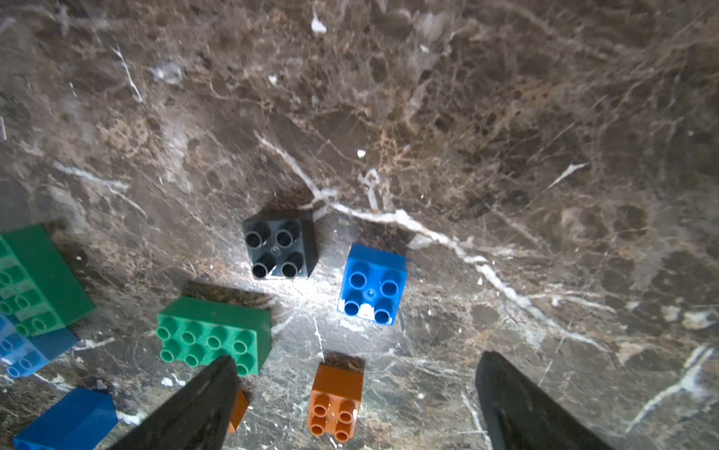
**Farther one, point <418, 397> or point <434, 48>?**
Point <418, 397>

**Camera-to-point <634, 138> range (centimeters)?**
Around 11.6 cm

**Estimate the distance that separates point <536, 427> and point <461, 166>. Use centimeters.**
Around 9.9 cm

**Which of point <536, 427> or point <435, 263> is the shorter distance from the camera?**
Point <536, 427>

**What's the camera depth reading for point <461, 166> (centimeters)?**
Around 12.8 cm

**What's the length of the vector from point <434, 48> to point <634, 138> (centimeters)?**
Around 10.1 cm

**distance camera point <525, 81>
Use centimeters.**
Around 11.5 cm

